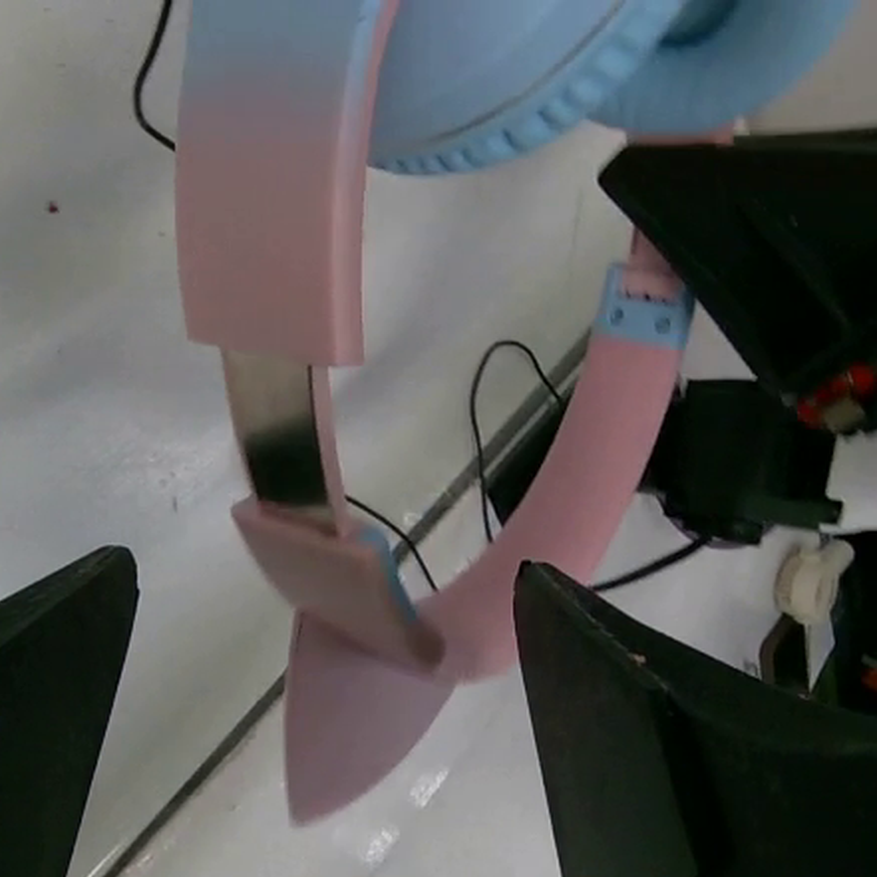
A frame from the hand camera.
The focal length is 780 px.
Query: how far ahead along the gripper direction is the headphones
A rough figure will do.
Result: 3 cm
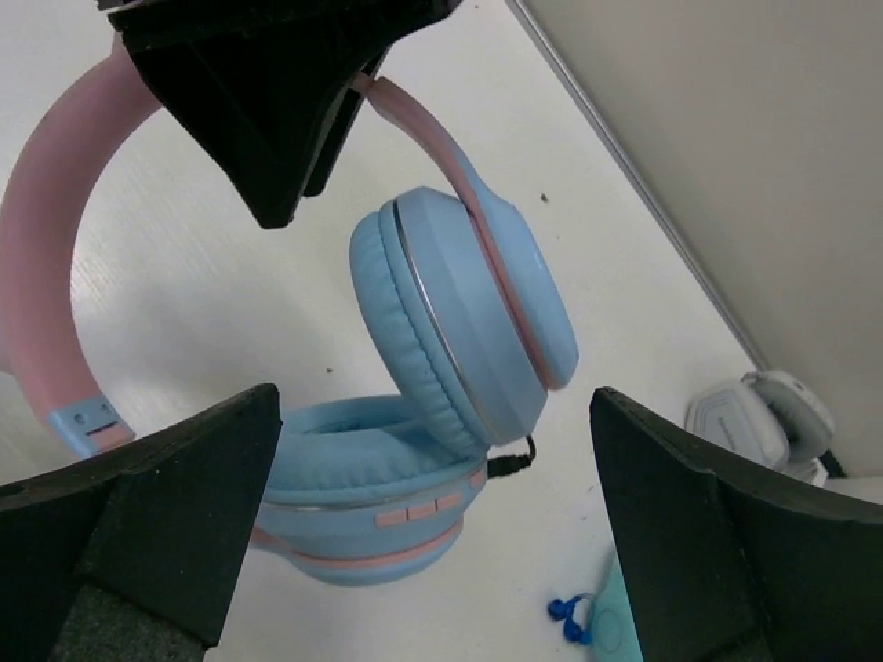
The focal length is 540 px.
Query: how far ahead along the gripper direction is the pink headband
[a] 5 cm [b] 9 cm
Result: [b] 9 cm
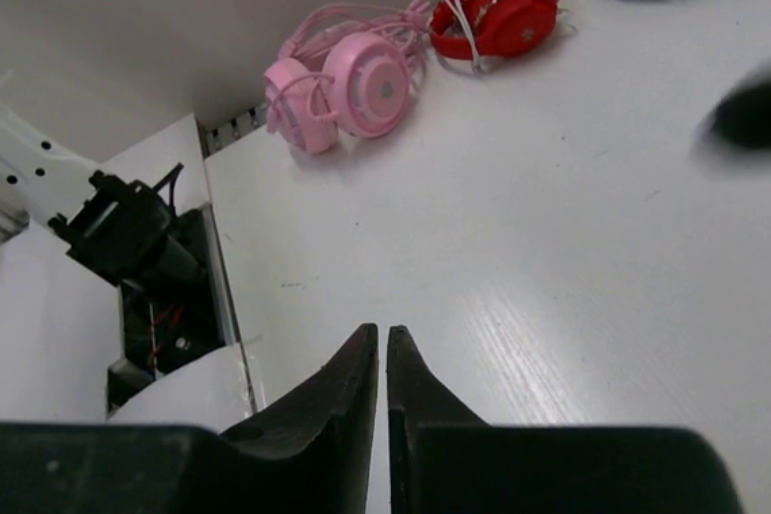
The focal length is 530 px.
Query: how far ahead along the gripper direction is the headphones at (338, 76)
[a] 39 cm [b] 26 cm
Result: [a] 39 cm
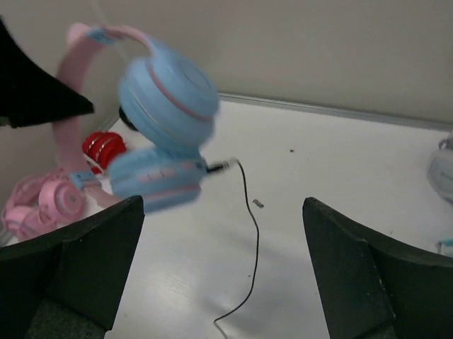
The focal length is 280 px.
Query: how far ahead along the gripper direction is the headphones at (168, 99)
[a] 10 cm [b] 22 cm [c] 15 cm [d] 32 cm
Result: [a] 10 cm
